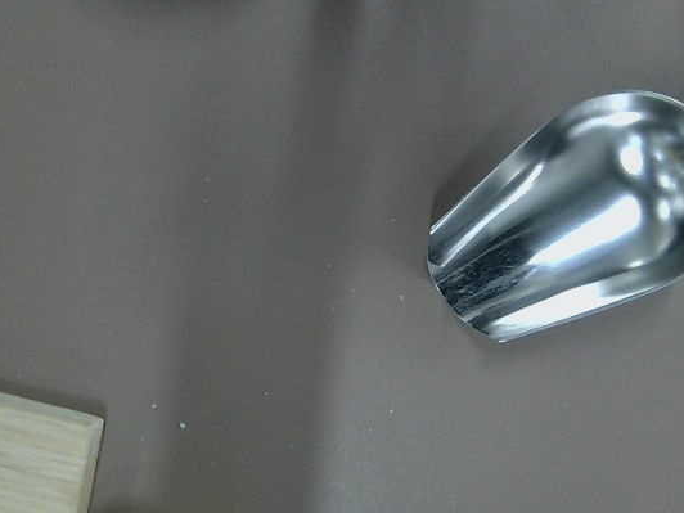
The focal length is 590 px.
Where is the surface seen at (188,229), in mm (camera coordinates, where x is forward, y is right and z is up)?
(334, -85, 15)

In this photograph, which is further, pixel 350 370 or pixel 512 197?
pixel 350 370

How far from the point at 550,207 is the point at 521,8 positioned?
10.9 cm

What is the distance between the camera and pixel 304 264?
1.078ft

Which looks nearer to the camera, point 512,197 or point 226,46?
point 512,197

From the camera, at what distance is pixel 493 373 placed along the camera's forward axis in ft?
1.05

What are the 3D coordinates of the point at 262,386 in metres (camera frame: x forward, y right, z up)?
(0.333, -0.044, -0.072)

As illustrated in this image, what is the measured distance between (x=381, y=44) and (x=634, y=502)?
0.28 metres

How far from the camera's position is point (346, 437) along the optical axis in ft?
1.08

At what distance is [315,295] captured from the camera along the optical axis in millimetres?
329

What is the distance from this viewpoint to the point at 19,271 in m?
0.34

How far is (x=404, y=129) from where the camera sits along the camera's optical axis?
0.32 meters

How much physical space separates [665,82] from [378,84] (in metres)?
0.15

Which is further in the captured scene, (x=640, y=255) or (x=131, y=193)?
(x=131, y=193)

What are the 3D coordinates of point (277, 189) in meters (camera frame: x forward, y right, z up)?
(0.328, -0.036, 0.037)

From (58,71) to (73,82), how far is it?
0.01m

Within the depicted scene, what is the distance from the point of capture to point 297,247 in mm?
328

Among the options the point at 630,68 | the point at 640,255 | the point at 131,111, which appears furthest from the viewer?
the point at 131,111

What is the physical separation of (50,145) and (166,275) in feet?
0.32

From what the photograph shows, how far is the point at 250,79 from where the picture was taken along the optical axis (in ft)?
1.07

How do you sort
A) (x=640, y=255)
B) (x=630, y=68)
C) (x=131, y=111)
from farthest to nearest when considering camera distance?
(x=131, y=111) → (x=630, y=68) → (x=640, y=255)

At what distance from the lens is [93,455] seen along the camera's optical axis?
0.34 meters

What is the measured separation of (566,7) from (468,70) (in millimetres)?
61
